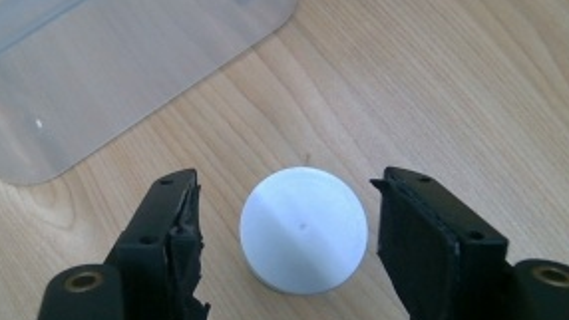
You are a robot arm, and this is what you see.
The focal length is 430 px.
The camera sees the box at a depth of 111 millimeters.
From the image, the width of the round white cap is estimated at 39 millimeters.
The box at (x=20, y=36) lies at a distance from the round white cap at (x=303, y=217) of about 93 millimeters.
